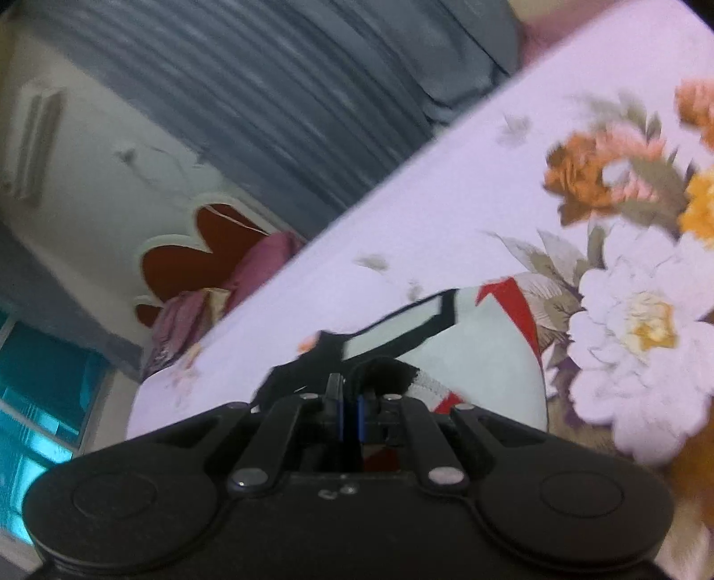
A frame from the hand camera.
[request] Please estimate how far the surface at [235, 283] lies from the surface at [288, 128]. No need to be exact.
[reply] 898 millimeters.
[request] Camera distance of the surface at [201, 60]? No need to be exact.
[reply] 1045 millimeters.
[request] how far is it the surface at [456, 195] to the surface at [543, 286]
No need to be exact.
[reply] 165 millimeters.
